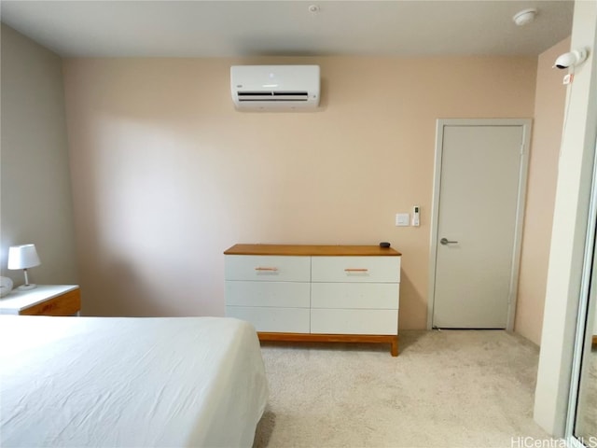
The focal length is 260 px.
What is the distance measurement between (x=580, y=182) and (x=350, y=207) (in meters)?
1.57

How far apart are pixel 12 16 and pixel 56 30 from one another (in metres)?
0.24

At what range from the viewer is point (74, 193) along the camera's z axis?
2.63m

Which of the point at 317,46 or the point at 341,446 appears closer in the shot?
the point at 341,446

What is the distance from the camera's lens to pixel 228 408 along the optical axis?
99cm

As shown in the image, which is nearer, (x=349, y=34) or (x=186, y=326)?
(x=186, y=326)

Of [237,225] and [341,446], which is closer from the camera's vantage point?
[341,446]

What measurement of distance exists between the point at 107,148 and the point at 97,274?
1.31 m

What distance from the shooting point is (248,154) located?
2566mm

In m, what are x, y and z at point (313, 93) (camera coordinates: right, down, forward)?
(0.14, -1.16, 2.31)

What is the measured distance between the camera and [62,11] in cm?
188

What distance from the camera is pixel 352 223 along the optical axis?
2.60 metres

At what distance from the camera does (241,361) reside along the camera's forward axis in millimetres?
1235

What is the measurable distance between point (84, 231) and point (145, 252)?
0.66m

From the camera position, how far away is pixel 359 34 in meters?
2.09

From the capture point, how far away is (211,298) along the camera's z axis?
9.02 feet

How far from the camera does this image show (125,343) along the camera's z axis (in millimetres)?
1291

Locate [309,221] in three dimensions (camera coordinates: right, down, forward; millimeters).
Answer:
(108, -24, 2619)

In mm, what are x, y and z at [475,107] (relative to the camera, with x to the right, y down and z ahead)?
(1670, -1097, 2453)

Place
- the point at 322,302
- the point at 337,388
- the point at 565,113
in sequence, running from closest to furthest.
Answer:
the point at 565,113 < the point at 337,388 < the point at 322,302

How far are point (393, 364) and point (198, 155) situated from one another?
2.59 metres

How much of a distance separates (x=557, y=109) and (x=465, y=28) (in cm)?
110

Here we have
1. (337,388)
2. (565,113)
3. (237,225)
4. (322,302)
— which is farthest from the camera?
(237,225)
